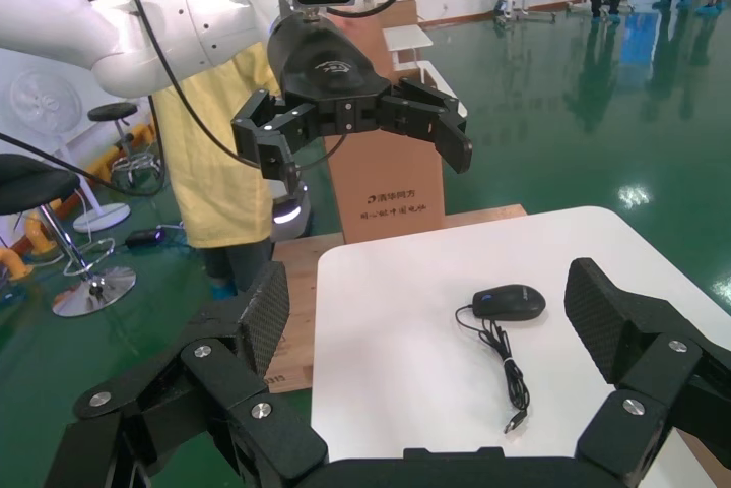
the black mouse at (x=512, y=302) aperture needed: 4 centimetres
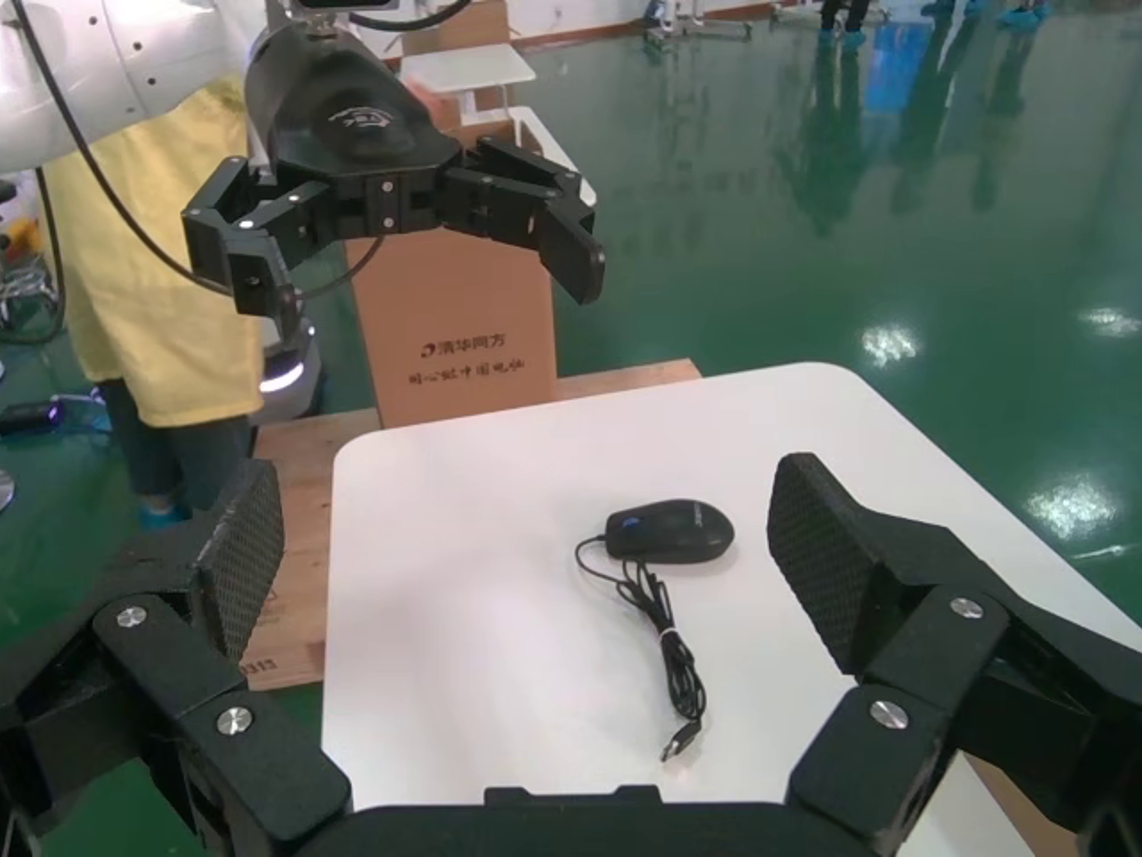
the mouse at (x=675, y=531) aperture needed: 4 centimetres
